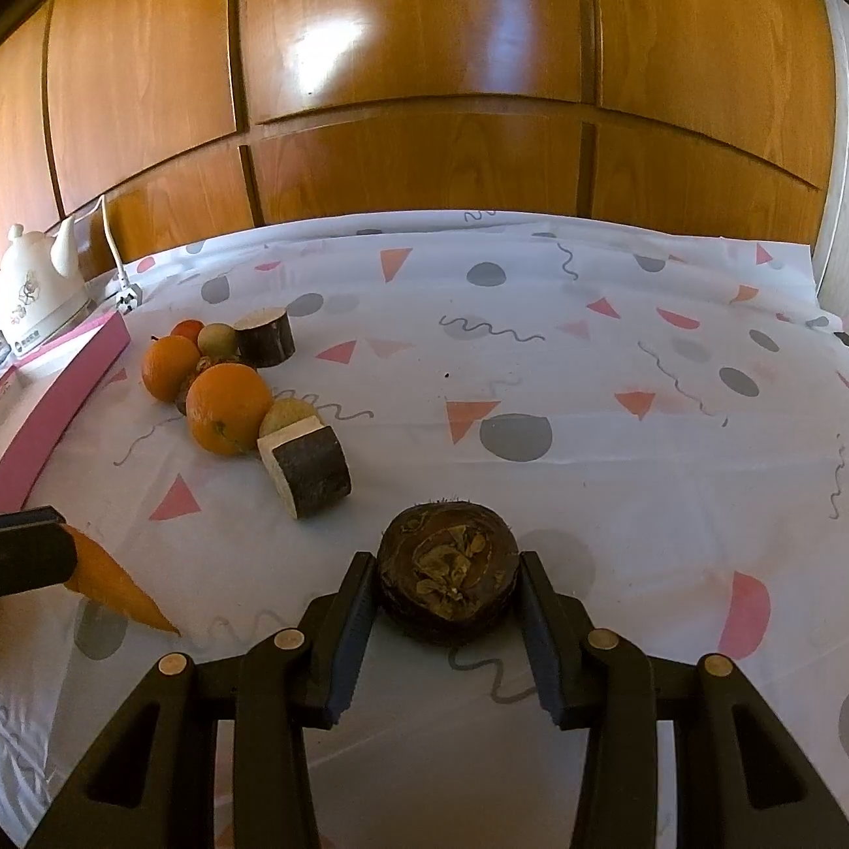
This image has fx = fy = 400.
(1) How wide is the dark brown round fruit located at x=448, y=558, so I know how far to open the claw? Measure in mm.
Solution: 37 mm
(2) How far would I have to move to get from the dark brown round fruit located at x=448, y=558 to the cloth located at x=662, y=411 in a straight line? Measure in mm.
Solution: 140 mm
